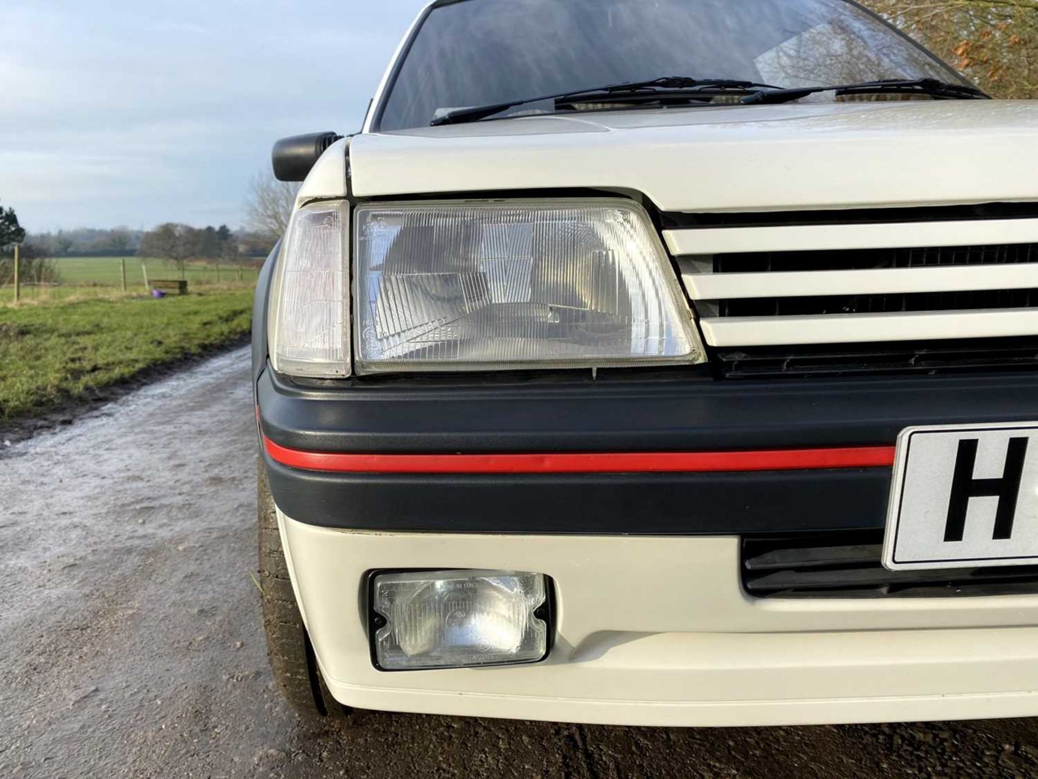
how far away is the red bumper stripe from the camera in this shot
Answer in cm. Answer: 82.4 cm
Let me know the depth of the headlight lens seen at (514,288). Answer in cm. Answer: 90.0 cm
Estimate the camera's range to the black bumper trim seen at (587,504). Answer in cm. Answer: 83.0 cm
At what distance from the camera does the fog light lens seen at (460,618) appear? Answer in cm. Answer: 89.5 cm
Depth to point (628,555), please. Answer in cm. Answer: 84.3 cm
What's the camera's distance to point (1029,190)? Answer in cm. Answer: 82.9 cm
